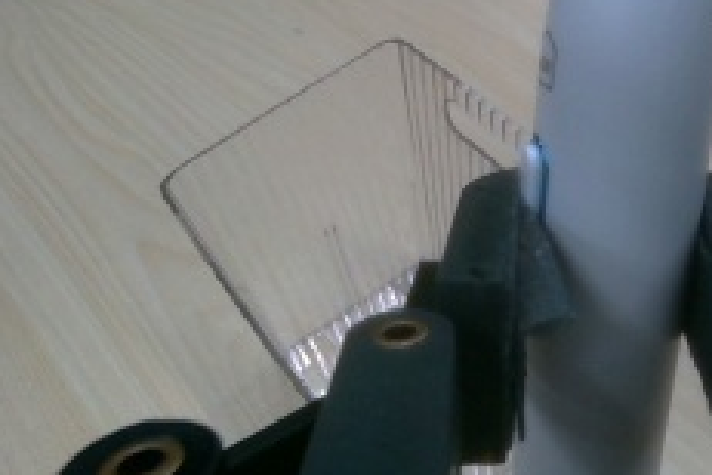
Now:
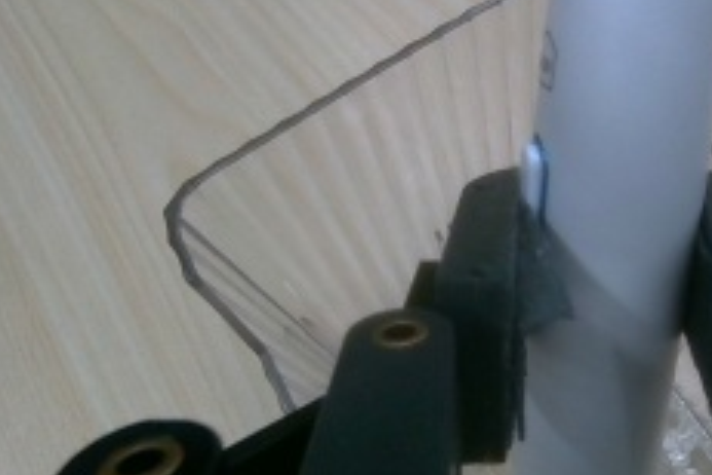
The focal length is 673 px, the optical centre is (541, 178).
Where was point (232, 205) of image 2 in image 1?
[186, 264]
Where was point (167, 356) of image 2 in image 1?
[141, 366]
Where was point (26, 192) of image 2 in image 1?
[29, 275]
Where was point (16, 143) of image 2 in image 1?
[20, 244]
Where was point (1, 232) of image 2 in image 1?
[10, 303]
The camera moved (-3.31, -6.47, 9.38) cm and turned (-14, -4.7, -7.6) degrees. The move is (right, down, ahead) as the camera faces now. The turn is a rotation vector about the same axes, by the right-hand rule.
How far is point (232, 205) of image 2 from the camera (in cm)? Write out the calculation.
Match in image 1: (186, 264)
Lens distortion: small
With the camera's turn undone = (186, 264) rotated by (14, 4.7, 7.6) degrees = (255, 56)
Shift in y = 56 - 205 = -149 px
Pixels from centre = 56 - 178 = -122 px
Depth = (focal length * move down - pixels from centre * move ahead) / shift = (673 * (-6.47) - (-122) * 9.38) / (-149) = (-4354.31 - (-1144.36)) / (-149) = -3209.95 / (-149) = 21.5 cm
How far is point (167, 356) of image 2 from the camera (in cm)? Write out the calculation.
Match in image 1: (141, 366)
Lens distortion: small
With the camera's turn undone = (141, 366) rotated by (14, 4.7, 7.6) degrees = (213, 146)
Shift in y = 146 - 356 = -210 px
Pixels from centre = 146 - 178 = -32 px
Depth = (focal length * move down - pixels from centre * move ahead) / shift = (673 * (-6.47) - (-32) * 9.38) / (-210) = (-4354.31 - (-300.16)) / (-210) = -4054.15 / (-210) = 19.3 cm
